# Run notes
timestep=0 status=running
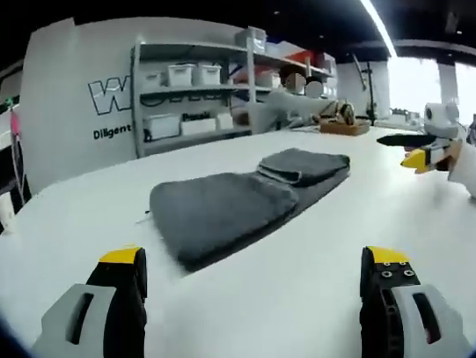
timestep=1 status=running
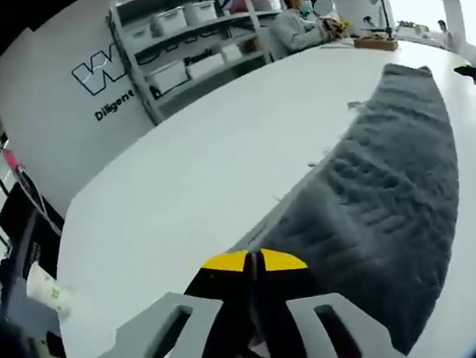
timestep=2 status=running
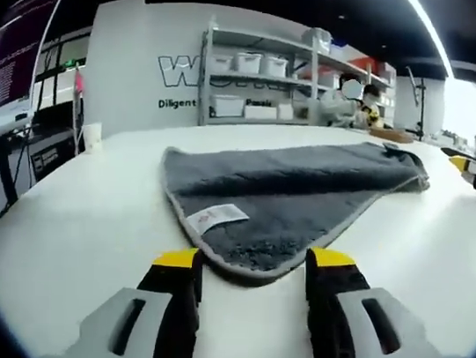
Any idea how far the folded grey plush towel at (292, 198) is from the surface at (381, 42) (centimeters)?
479.3 cm
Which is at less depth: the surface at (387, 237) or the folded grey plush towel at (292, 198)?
the surface at (387, 237)
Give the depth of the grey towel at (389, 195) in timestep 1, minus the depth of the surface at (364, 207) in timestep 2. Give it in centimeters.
-5.7 cm
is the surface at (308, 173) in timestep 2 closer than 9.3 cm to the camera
no
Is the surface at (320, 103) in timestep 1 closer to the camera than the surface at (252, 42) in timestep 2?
yes
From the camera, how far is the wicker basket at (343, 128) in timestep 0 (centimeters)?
93.6 cm
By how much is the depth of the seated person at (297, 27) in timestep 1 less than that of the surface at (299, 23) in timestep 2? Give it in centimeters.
144.4 cm
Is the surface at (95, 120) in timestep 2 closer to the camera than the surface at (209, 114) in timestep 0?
yes
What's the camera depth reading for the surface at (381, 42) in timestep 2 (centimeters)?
233.9 cm
